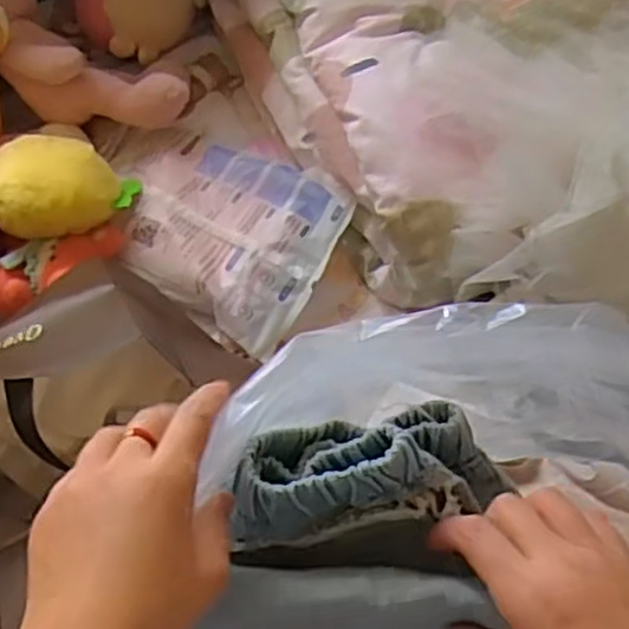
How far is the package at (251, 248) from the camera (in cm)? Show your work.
Edges: (134, 170), (325, 268)
Physical size ~ 26.2 cm
Size in the image = sqrt((325 - 134)**2 + (268 - 170)**2) = 215 px
Focal length ~ 820 px
Distance from the camera = focal length * physical size / size in the image = 820 * 26.2 / 215 = 99.9 cm
